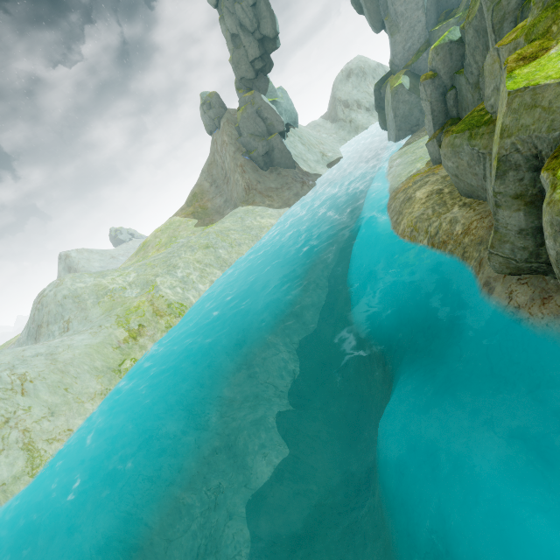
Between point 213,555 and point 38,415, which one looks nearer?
point 213,555

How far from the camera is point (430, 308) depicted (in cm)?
1139

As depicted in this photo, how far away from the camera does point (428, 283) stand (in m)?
11.7

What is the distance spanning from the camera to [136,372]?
19.9 meters

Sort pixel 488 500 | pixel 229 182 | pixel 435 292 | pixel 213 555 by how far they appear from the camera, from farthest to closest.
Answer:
pixel 229 182 > pixel 213 555 > pixel 435 292 > pixel 488 500

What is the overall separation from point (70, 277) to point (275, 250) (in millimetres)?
20042

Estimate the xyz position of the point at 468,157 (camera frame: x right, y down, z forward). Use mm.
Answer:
(6398, -4141, 9500)

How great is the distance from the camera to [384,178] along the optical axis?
2294cm

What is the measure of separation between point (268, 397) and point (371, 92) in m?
67.7

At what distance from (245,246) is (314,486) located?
71.1ft

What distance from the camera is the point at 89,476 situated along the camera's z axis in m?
14.9

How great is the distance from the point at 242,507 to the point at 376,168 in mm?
40590

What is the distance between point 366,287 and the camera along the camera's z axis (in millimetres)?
16000

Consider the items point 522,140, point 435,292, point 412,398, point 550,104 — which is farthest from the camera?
point 435,292

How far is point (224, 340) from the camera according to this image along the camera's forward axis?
21.9m

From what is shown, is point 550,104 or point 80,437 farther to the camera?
point 80,437

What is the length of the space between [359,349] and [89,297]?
78.7 feet

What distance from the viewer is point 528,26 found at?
636cm

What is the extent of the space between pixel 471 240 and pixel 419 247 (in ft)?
8.71

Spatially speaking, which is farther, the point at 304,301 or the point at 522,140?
the point at 304,301

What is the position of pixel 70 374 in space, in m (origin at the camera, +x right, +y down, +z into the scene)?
(-14.06, 6.31, 18.78)

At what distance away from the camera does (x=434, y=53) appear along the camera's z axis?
47.8 ft

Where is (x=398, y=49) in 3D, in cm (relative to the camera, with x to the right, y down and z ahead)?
(1231, -2393, 2906)
